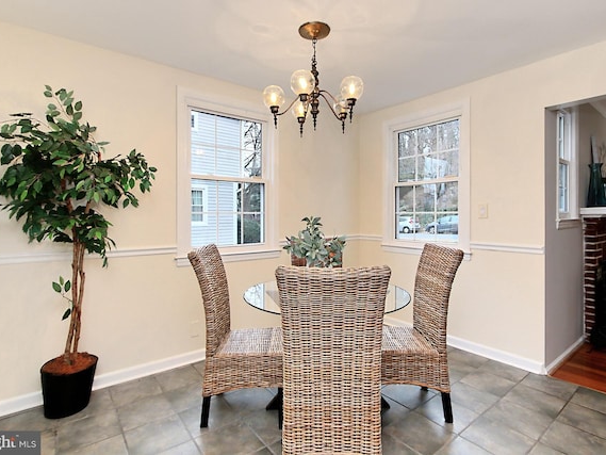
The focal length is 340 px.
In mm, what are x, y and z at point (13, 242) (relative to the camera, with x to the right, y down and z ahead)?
(-1879, 97, 2227)

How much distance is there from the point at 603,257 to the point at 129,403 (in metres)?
4.43

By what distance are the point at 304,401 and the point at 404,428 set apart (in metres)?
0.88

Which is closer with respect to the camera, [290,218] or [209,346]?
[209,346]

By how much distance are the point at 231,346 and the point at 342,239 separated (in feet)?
3.15

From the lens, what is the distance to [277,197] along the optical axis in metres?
3.42

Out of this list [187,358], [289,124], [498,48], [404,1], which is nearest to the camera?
[404,1]

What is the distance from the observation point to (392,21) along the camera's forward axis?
2121 mm

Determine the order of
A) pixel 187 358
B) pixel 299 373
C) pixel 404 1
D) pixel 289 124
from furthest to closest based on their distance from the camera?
pixel 289 124
pixel 187 358
pixel 404 1
pixel 299 373

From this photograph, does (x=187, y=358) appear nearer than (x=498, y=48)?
No

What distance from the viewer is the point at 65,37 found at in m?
2.37

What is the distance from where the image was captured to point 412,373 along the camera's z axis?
1.98 meters

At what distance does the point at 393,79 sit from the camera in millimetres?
3045

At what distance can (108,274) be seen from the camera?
2.57m

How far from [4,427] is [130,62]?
2.58m

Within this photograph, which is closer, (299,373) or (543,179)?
(299,373)

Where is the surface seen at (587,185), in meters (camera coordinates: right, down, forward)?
(2.84, -0.41, 3.34)

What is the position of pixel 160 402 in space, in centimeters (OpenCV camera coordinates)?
(-97, 119, 232)

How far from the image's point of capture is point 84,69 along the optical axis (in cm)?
245

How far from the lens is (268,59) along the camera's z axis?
2637 mm

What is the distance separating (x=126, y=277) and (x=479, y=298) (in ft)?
9.97

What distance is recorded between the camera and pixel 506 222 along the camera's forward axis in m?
2.89

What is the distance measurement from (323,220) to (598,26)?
2656mm
